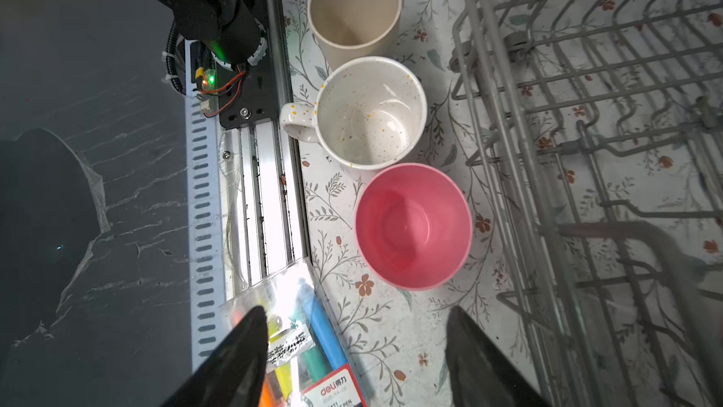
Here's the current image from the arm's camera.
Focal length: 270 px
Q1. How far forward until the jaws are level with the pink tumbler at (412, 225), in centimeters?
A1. 16.4 centimeters

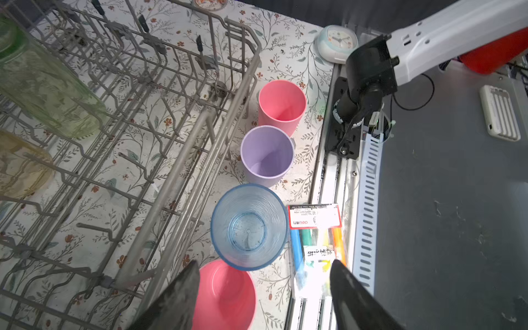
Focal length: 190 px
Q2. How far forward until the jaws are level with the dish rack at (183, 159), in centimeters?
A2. 7.0 centimeters

